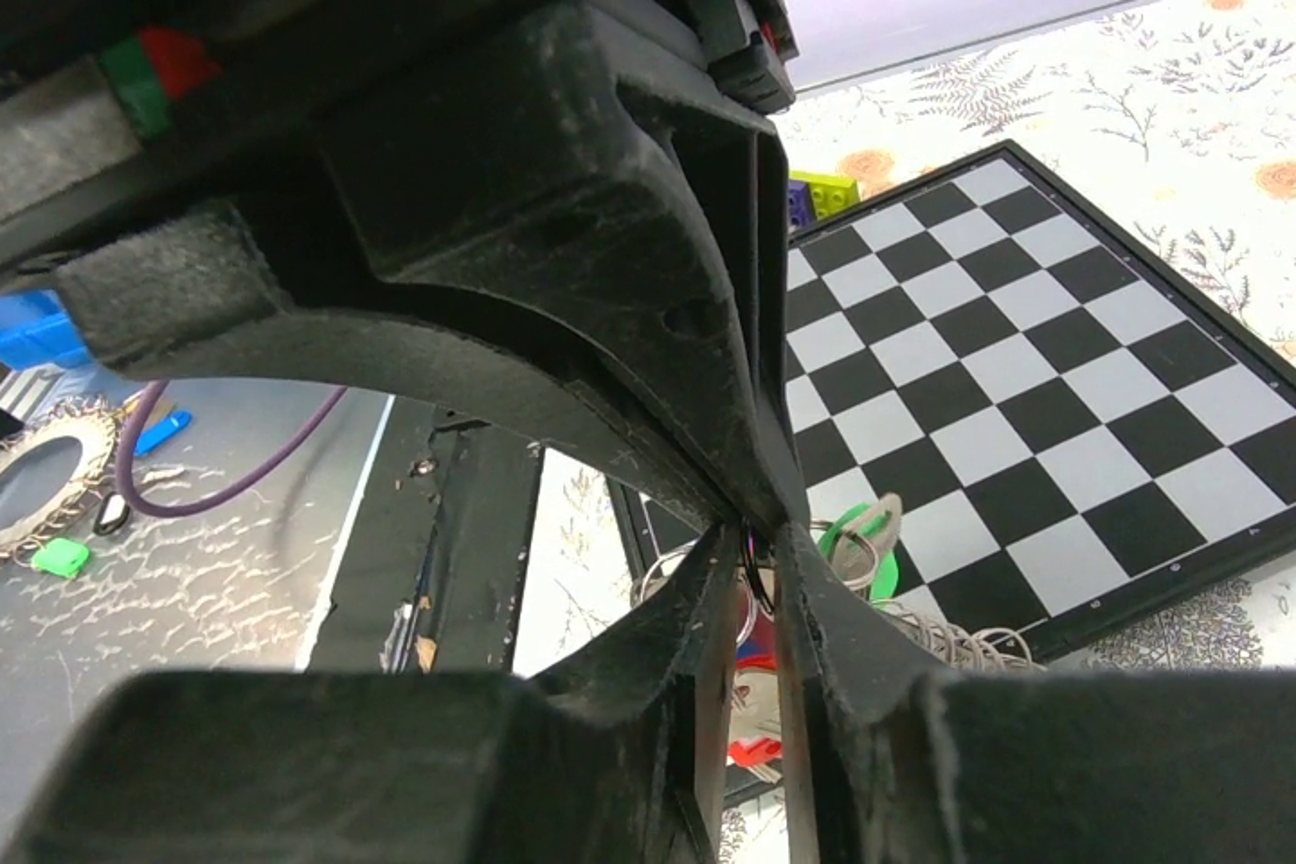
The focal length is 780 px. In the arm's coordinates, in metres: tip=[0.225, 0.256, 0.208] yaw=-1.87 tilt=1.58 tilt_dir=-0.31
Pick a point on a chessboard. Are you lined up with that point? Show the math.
Chessboard: at (1113, 458)
Where the gripper would land, going straight down: (753, 536)
Error right in the image ≈ 0.117 m
Error up in the image ≈ 0.134 m
Image right, in the arm's axes = (cos(yaw), sin(yaw)) = (cos(-1.87), sin(-1.87)) = (-0.295, -0.956)
Image up, in the arm's axes = (-sin(yaw), cos(yaw)) = (0.956, -0.295)
Move = error right × image right + error up × image up = 0.117 × (-0.295, -0.956) + 0.134 × (0.956, -0.295) = (0.094, -0.151) m
Goal = tip + move = (0.225, 0.256) + (0.094, -0.151) = (0.319, 0.105) m
Distance to move = √(0.094² + (-0.151)²) = 0.178 m
Lined up (within 0.02 m)? 0.178 ≥ 0.02, so no
